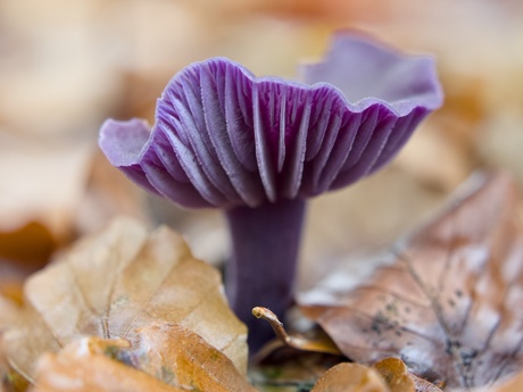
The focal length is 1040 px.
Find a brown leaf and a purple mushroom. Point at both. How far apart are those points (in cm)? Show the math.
Brown leaf: at (124, 297), depth ≈ 11.8 cm
Purple mushroom: at (273, 151), depth ≈ 11.4 cm
Difference across the image ≈ 2.3 cm
Depth difference = 11.8 - 11.4 = 0.4 cm
Distance = √(difference across the image² + depth difference²) = √(2.3² + 0.4²) = 2.3 cm
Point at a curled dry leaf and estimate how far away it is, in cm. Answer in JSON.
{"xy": [187, 360], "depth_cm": 10.4}
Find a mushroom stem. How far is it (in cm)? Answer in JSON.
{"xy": [263, 261], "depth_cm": 12.9}
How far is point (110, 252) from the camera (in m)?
0.127
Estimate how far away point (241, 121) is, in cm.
11.0
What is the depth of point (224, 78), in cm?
10.6
